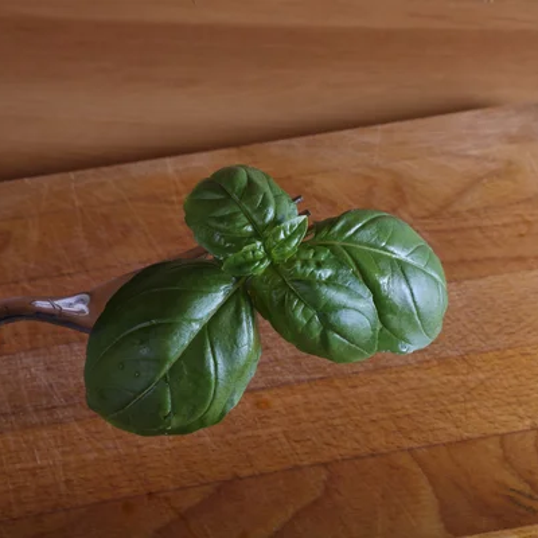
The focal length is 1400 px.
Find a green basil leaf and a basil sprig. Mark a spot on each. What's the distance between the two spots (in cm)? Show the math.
Green basil leaf: at (172, 350), depth ≈ 41.8 cm
Basil sprig: at (273, 276), depth ≈ 43.1 cm
Offset in the image plane ≈ 3.7 cm
Depth offset = 43.1 − 41.8 = 1.3 cm
Distance = √(offset in the image plane² + depth offset²) = √(3.7² + 1.3²) = 3.9 cm
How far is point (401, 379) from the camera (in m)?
0.501
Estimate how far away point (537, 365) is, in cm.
50.4
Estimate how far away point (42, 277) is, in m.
0.522
